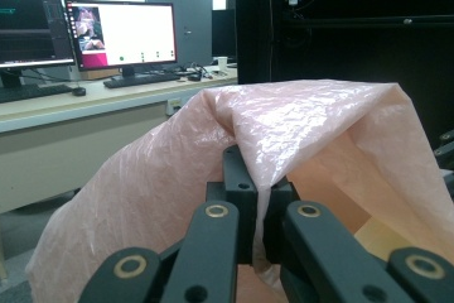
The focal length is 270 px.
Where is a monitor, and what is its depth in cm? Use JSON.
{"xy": [122, 30], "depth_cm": 154.1}
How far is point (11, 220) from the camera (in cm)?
158.6
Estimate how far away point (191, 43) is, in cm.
523.9
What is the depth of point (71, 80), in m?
1.589
